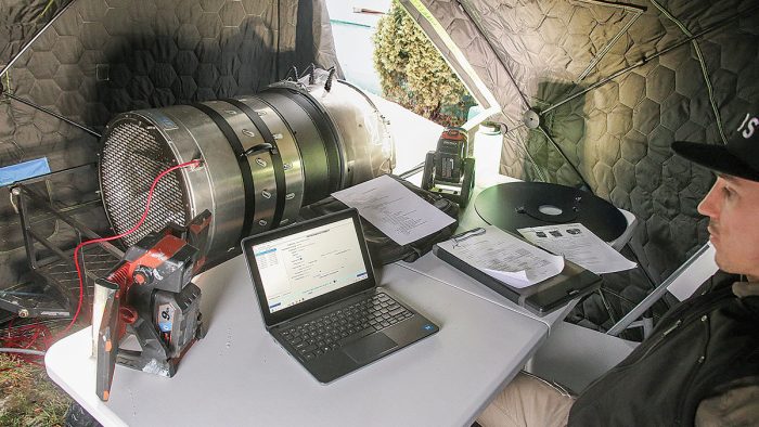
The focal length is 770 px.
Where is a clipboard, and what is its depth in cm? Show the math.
Location: (530, 294)
Edge pixels: (433, 253), (595, 289)
Span in the image = √((595 - 433)² + (289 - 253)²) = 166 px
True span ≈ 33.7 cm
Distance = focal length × true span / span in the image = 770 × 33.7 / 166 = 156.3 cm
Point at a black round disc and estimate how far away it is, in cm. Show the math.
Location: (548, 208)
Edge pixels: (476, 199), (626, 220)
Span in the image = √((626 - 476)² + (220 - 199)²) = 151 px
True span ≈ 37.2 cm
Distance = focal length × true span / span in the image = 770 × 37.2 / 151 = 189.7 cm
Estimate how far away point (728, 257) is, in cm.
128.7
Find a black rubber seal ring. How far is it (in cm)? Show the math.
Location: (240, 164)
Edge pixels: (207, 105), (249, 234)
Span in the image = √((249 - 207)² + (234 - 105)²) = 136 px
True span ≈ 30.7 cm
Distance = focal length × true span / span in the image = 770 × 30.7 / 136 = 173.8 cm
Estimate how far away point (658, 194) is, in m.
2.003
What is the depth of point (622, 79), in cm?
198.2
